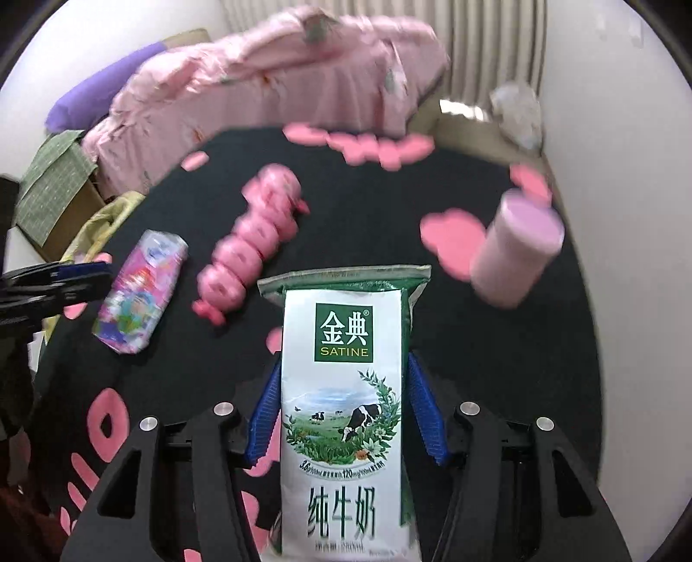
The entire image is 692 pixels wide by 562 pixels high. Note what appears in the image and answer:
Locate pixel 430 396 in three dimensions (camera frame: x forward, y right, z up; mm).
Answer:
(84, 29, -36)

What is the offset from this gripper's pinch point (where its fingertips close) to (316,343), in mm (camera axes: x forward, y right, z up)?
(-29, -12, 17)

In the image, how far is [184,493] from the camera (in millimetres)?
105

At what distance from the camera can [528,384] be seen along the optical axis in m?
0.142

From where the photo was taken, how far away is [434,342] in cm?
16.4

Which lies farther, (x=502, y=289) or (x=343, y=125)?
(x=343, y=125)

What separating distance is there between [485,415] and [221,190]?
12.02 inches

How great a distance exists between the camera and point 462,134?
1.316 metres

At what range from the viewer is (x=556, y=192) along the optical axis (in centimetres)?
94.3

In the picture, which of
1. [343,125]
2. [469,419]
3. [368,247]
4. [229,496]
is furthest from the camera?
[343,125]

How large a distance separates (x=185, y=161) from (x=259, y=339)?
13.01 inches

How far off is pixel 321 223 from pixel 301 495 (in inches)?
7.83

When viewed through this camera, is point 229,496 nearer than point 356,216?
Yes

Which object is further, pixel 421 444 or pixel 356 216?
pixel 356 216

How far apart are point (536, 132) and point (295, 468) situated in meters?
1.836

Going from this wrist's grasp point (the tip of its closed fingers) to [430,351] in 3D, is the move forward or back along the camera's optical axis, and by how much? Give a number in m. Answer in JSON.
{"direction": "forward", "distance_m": 0.031}

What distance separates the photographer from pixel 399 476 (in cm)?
8.0

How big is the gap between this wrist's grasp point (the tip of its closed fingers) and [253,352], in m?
0.069

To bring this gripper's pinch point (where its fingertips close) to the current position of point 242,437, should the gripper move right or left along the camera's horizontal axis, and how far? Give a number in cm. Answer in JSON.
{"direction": "left", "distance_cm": 3.1}

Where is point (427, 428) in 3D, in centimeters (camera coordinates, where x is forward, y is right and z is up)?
(7.9, 2.7, -4.6)

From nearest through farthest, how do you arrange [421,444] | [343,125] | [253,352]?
[421,444]
[253,352]
[343,125]

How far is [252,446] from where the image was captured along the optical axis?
0.211ft

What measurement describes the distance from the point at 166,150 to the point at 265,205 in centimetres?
83.1

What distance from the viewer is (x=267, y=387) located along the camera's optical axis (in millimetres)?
87

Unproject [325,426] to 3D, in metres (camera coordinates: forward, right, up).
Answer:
(0.088, -0.008, -0.049)

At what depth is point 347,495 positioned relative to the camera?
0.076 meters

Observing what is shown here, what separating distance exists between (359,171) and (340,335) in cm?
22.2
